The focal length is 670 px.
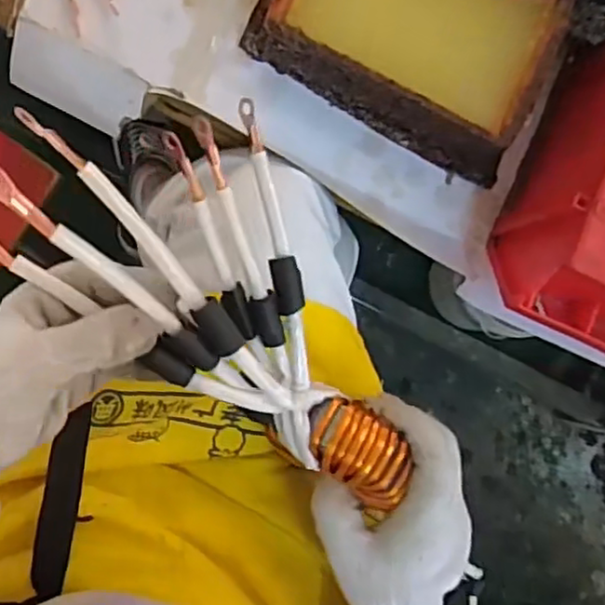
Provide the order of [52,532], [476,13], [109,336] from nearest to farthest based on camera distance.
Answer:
[109,336] → [52,532] → [476,13]

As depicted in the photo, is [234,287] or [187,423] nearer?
[234,287]

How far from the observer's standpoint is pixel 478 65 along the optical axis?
1.686 ft

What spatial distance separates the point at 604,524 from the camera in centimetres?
143.7

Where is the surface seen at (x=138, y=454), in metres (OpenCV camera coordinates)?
(-0.111, 0.101, 0.431)

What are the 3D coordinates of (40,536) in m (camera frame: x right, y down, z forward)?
(-0.166, 0.147, 0.401)

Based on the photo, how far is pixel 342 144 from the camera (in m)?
0.543

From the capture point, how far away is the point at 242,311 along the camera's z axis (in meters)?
0.365

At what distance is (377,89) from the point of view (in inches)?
19.18

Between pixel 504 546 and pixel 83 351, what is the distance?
51.17 inches

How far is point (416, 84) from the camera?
20.27 inches

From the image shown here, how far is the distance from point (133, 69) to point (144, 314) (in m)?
0.274

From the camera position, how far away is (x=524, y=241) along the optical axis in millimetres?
495

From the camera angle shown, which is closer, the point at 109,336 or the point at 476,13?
the point at 109,336

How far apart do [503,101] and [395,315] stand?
0.740 m

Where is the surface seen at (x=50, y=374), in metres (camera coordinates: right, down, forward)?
(-0.122, 0.035, 0.306)

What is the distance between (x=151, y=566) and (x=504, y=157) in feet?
1.342

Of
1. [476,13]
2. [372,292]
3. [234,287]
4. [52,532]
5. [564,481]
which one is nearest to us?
[234,287]

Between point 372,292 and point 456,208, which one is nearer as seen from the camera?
point 456,208

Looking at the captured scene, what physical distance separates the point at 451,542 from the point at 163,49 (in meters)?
0.405

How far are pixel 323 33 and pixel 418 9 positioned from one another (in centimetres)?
7.5

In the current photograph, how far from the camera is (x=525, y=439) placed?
1.398 m

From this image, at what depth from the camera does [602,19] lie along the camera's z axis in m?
0.583
